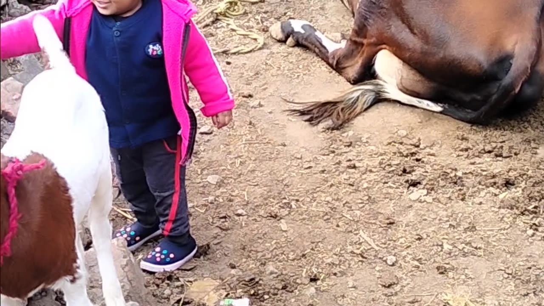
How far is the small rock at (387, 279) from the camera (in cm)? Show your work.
Edges: (377, 279), (398, 279)
Actual size ≈ 6.9 cm
Size in the image = 398 − 377 = 21 px
Focal length ≈ 830 px
Depth = focal length × actual size / size in the image = 830 × 6.9 / 21 = 272.7 cm
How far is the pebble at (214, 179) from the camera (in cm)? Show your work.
Edges: (206, 179), (222, 179)
Actual size ≈ 6.5 cm
Size in the image = 222 − 206 = 16 px
Depth = focal length × actual size / size in the image = 830 × 6.5 / 16 = 337.2 cm
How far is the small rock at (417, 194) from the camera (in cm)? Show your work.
Edges: (410, 199), (426, 189)
Actual size ≈ 7.2 cm
Size in the image = √((426 − 410)² + (199 − 189)²) = 19 px
Depth = focal length × actual size / size in the image = 830 × 7.2 / 19 = 314.5 cm
